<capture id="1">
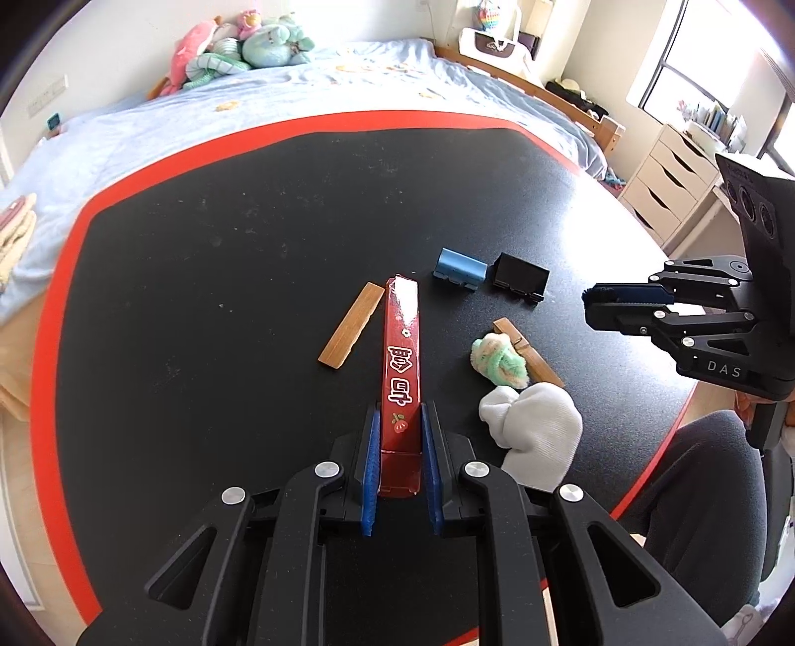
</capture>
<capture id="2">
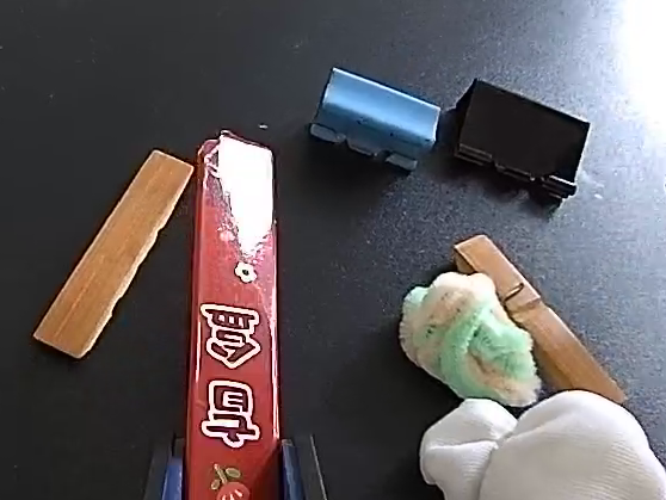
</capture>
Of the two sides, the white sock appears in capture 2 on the right.
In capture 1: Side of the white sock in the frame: right.
